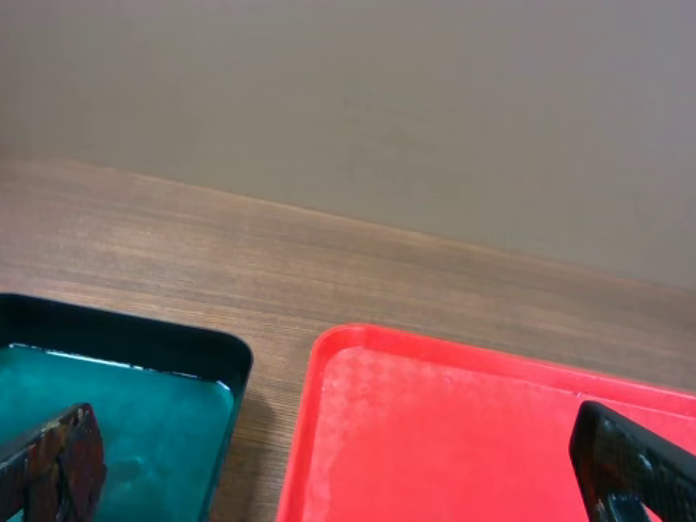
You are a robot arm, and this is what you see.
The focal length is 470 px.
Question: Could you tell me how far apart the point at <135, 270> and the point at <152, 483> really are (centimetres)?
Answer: 22.7

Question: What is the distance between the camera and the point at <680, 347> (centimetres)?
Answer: 50.7

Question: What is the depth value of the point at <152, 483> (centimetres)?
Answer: 25.2

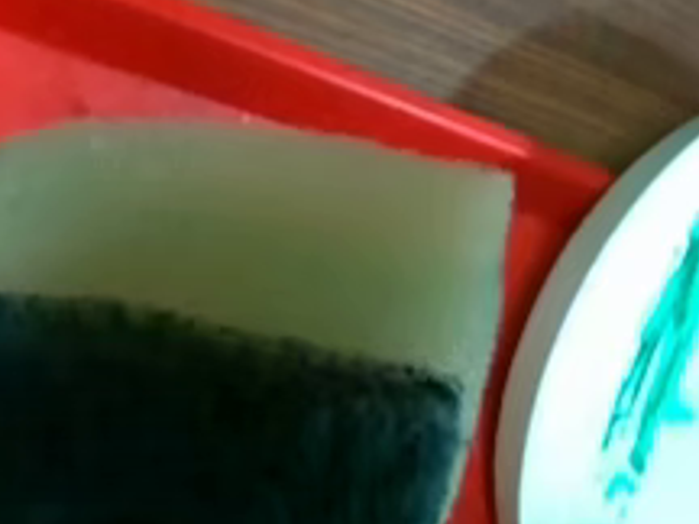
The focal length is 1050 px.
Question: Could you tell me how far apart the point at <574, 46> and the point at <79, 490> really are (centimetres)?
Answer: 25.8

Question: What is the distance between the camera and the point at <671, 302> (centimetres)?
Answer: 31.9

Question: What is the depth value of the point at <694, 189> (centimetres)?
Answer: 30.8

